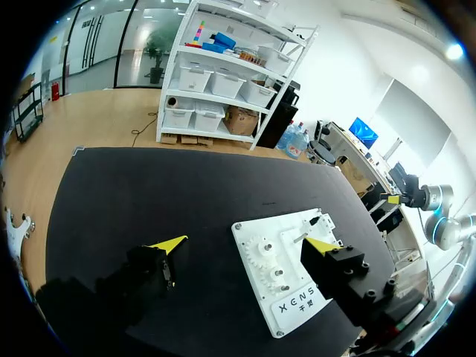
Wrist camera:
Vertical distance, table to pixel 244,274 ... 0 cm
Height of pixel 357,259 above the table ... 23 cm
